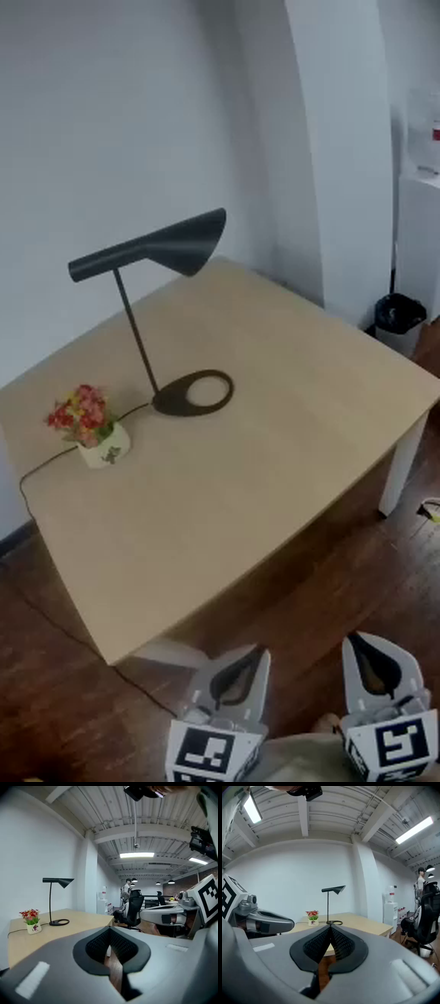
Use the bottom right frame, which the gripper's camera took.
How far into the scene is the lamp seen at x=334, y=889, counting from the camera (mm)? Looks like 759 mm.
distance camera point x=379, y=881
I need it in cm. I'd say 137.2 cm.
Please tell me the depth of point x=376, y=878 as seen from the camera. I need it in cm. Point x=376, y=878 sits about 136.3 cm away.
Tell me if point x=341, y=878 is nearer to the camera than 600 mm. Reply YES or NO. NO
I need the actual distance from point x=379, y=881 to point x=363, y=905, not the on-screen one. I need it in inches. The distance is about 29.4 in.
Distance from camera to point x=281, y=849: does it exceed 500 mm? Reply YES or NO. YES
